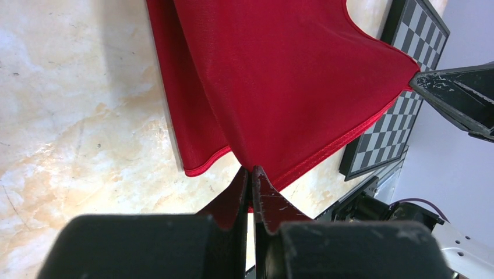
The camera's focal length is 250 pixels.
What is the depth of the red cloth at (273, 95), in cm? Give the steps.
True span ≈ 19.2 cm
Edges: (166, 95), (398, 95)
Span in pixels = 398 − 166 = 232 px
Depth = focal length × true span ÷ span in pixels = 250 × 19.2 ÷ 232 = 20.7 cm
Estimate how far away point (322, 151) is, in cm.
17.7
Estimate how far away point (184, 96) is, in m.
0.191
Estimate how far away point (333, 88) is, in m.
0.206
